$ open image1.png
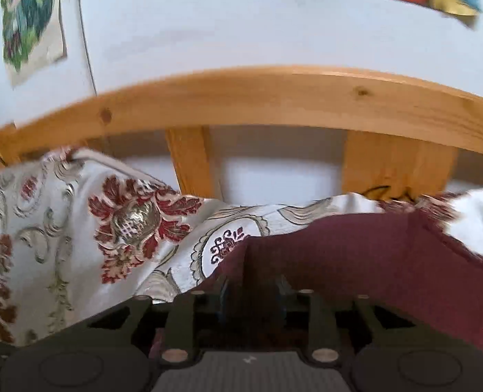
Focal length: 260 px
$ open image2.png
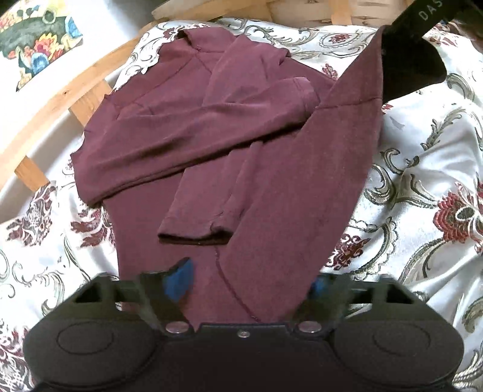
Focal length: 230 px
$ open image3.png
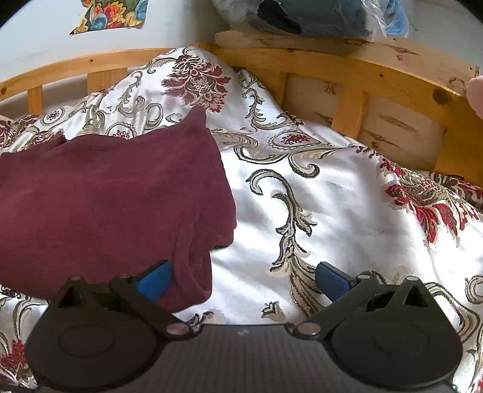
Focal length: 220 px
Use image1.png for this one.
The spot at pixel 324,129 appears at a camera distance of 241 millimetres.
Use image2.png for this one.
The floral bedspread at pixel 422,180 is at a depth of 144 millimetres.
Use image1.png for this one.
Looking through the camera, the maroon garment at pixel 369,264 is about 154 millimetres away.
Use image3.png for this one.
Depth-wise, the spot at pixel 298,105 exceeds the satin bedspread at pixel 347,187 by 248 millimetres.
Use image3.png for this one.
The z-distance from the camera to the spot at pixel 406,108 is 256 millimetres.
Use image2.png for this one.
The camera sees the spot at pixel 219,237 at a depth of 199 millimetres.
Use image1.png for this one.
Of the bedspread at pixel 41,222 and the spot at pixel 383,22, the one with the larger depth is the bedspread at pixel 41,222.
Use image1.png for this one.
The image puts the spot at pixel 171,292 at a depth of 198 millimetres.
